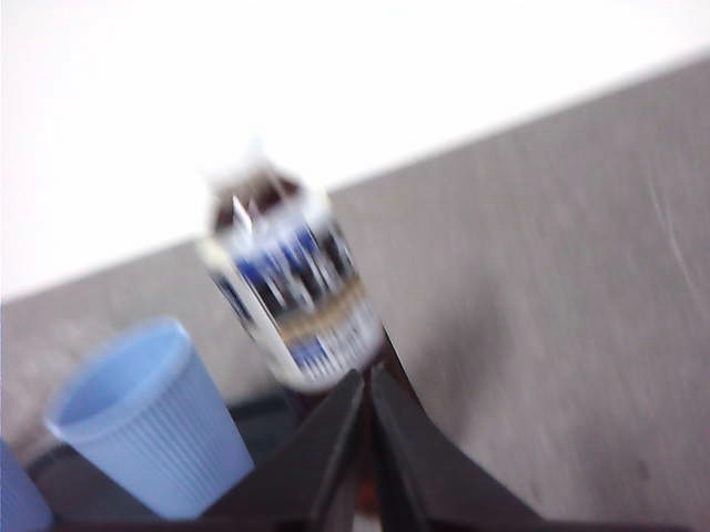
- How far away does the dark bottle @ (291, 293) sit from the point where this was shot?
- Looks like 206 millimeters.
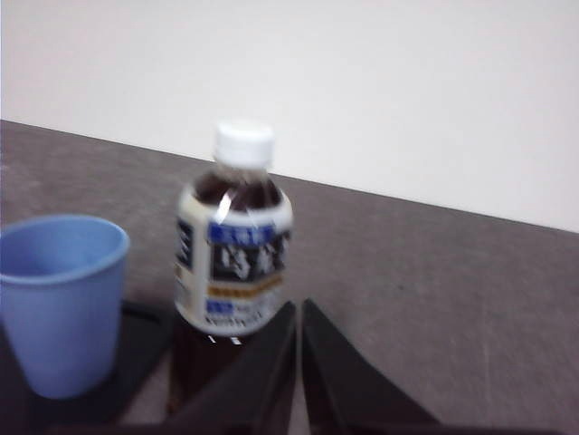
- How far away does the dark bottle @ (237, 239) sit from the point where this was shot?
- Looks like 199 millimeters.
